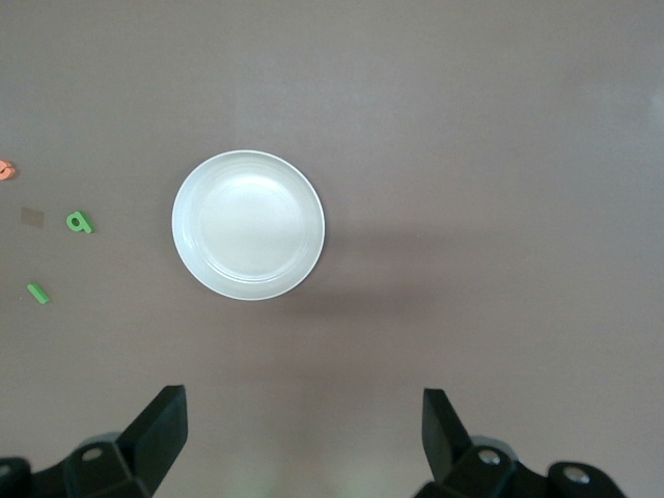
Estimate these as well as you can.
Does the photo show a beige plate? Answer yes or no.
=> Yes
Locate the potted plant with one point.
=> Not in view
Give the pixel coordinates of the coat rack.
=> Not in frame
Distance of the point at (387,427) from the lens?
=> Approximately 60.7 centimetres
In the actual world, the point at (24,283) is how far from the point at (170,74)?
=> Approximately 36.0 centimetres
